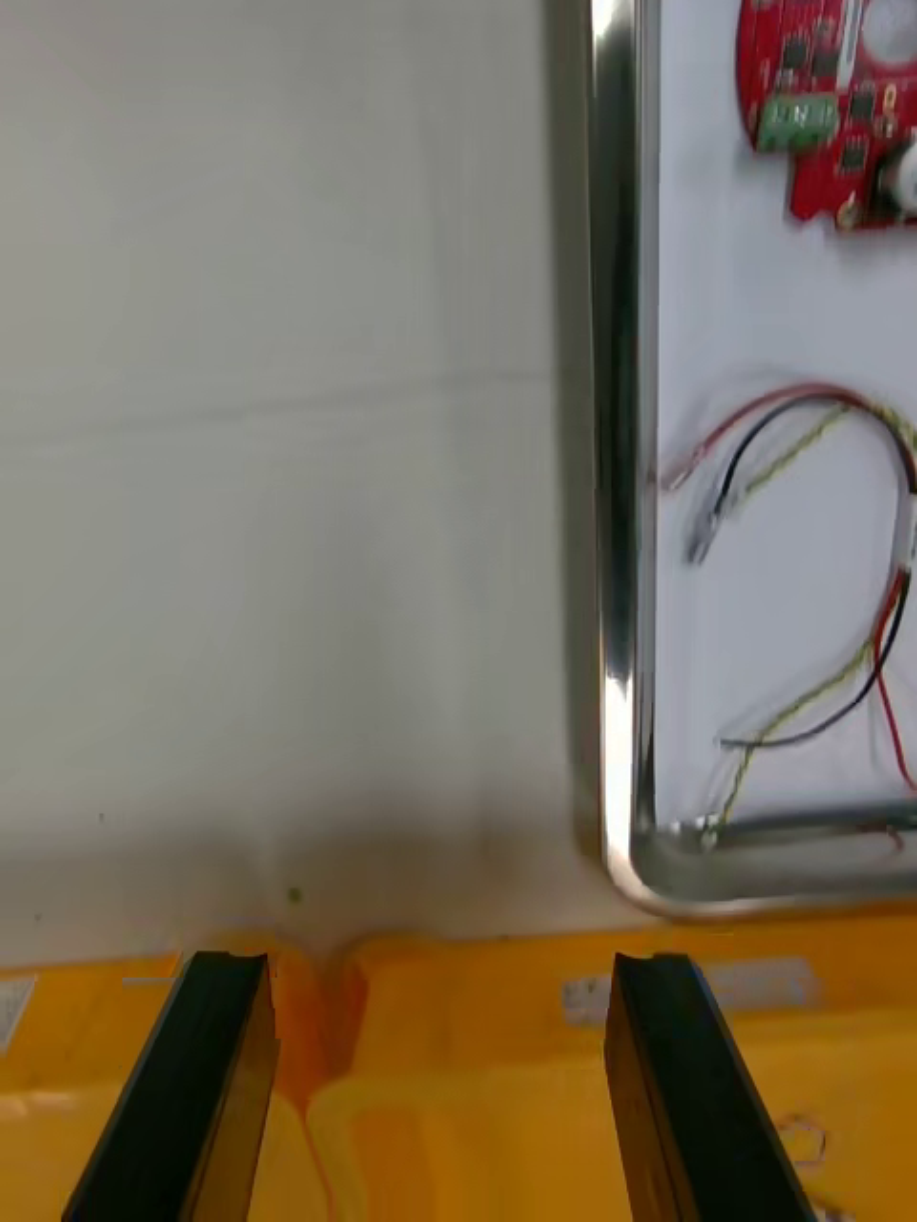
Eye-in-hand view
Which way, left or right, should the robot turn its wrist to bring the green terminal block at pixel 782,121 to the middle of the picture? right
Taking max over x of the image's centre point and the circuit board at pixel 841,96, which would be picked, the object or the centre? the object
